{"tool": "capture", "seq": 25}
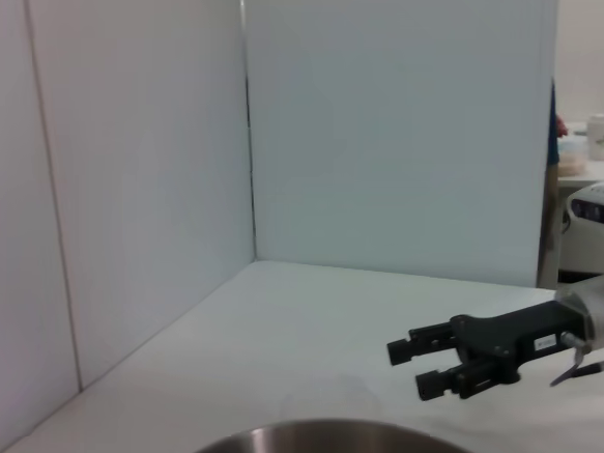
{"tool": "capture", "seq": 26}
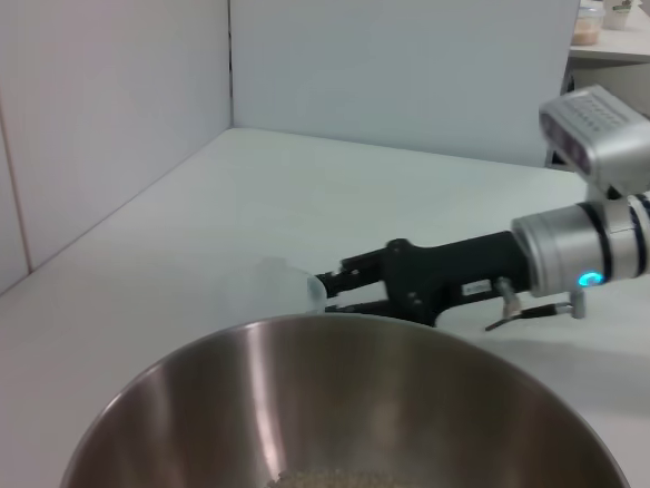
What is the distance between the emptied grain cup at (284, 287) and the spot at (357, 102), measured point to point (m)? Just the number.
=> 0.354
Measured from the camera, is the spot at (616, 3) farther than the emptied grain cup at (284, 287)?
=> Yep
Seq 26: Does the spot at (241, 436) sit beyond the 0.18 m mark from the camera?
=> Yep
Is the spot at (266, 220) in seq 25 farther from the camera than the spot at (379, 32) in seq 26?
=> Yep
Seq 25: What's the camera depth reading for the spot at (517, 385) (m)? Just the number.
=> 0.597
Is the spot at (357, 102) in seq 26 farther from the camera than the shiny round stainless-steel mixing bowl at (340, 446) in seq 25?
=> Yep
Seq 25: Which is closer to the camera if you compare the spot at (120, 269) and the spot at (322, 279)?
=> spot at (120, 269)
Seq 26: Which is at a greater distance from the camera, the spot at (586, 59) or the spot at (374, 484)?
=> spot at (586, 59)
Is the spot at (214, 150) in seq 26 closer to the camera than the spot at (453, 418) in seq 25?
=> Nope
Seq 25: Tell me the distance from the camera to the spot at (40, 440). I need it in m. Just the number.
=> 0.530
